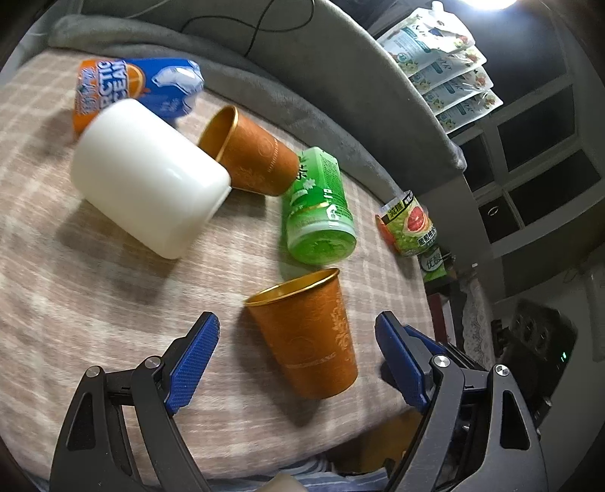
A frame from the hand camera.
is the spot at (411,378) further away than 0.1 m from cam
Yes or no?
No
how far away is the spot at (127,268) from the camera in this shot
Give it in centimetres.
12.6 cm
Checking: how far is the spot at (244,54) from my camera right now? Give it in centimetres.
23.4 cm
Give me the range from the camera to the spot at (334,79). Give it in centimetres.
27.8 cm
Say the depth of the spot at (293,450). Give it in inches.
5.7 in
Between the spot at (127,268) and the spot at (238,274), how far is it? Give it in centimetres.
8.9 cm
